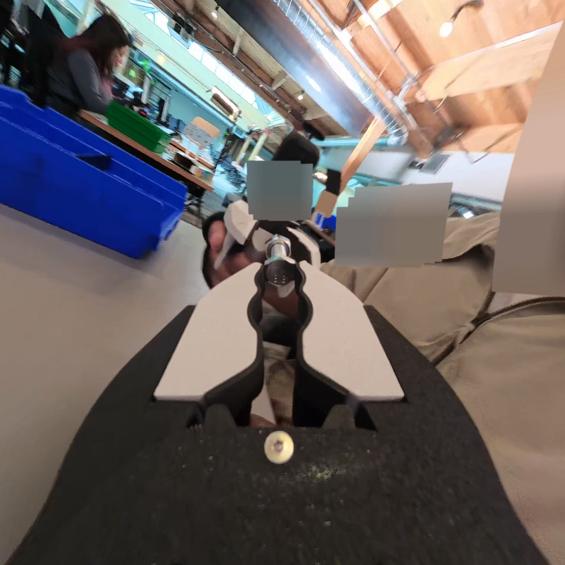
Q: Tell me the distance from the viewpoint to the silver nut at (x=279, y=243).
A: 15.0 centimetres or so.
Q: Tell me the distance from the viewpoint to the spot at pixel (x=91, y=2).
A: 490.2 centimetres or so.
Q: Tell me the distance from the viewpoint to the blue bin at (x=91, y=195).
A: 30.7 centimetres or so.
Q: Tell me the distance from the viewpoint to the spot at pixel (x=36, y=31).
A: 137.2 centimetres or so.
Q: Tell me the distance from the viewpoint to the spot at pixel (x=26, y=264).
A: 24.9 centimetres or so.
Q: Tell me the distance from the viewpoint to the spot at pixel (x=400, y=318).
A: 34.8 centimetres or so.
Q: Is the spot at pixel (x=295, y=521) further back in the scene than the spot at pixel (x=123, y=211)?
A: no
